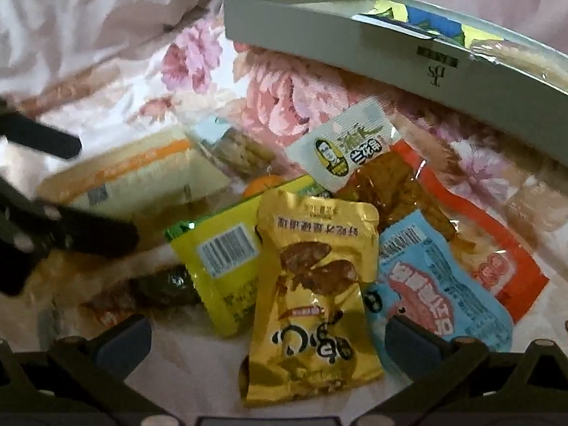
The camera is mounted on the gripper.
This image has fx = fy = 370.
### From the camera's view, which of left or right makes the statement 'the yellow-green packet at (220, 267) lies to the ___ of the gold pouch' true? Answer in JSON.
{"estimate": "left"}

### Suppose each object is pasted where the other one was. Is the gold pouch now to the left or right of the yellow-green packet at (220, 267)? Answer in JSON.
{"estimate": "left"}

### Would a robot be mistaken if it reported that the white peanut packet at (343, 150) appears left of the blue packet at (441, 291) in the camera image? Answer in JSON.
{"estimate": "no"}

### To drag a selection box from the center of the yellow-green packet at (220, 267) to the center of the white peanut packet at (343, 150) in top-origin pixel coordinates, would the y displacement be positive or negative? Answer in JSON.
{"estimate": "negative"}

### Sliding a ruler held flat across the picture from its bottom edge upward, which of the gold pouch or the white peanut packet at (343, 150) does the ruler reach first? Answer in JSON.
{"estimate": "the gold pouch"}

